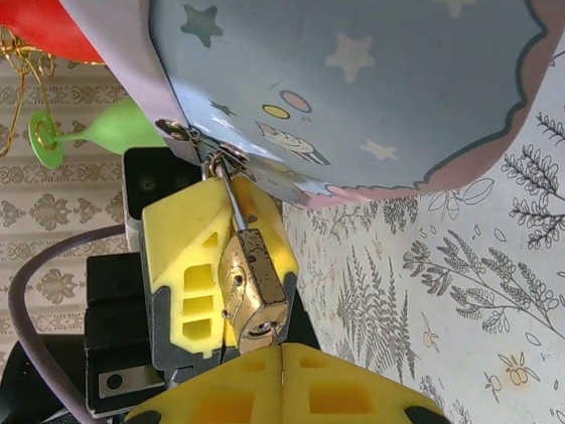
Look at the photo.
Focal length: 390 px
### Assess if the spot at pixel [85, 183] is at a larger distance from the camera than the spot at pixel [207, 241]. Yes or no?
Yes

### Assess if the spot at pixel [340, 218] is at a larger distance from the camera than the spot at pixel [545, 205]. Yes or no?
Yes

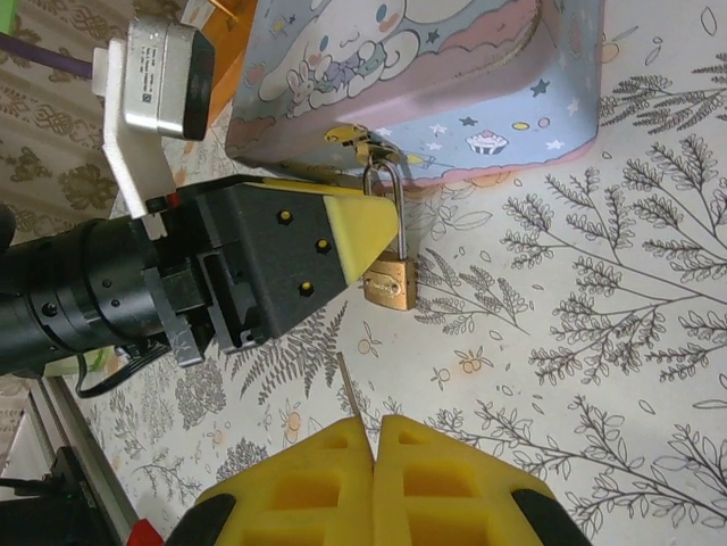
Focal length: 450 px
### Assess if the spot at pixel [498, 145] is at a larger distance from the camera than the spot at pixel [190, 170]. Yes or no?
No

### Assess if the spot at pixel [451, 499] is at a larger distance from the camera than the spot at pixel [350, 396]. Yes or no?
No

